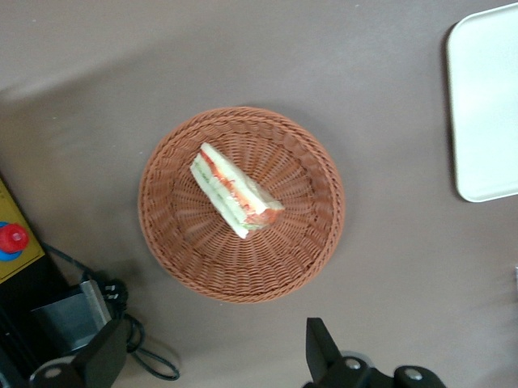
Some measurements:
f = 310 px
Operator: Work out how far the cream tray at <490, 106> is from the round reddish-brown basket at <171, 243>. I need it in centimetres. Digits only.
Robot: 51.1
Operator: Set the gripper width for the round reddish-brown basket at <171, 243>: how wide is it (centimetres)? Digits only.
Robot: 29.0
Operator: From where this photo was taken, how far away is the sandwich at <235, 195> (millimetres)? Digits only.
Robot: 384
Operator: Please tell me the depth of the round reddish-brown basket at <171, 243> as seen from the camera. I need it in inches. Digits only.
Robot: 19.1
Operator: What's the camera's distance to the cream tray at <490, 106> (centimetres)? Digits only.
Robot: 44.8
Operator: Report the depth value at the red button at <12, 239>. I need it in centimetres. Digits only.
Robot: 44.6
